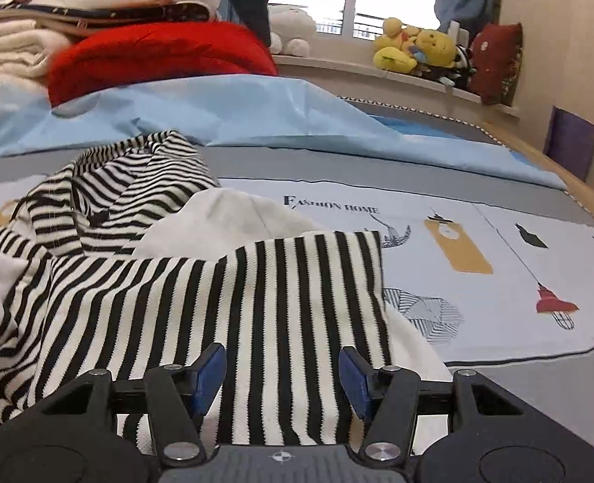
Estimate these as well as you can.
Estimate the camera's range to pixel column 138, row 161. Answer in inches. Depth: 18.2 inches.
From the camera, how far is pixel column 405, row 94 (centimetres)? 118.7 centimetres or so.
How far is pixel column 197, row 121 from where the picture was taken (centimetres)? It's 63.8 centimetres away.
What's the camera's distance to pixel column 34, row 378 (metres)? I'd say 0.156 metres.
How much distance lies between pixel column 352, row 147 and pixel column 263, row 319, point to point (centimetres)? About 50.1 centimetres, straight-line.
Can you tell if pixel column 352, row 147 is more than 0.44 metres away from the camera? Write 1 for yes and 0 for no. 1
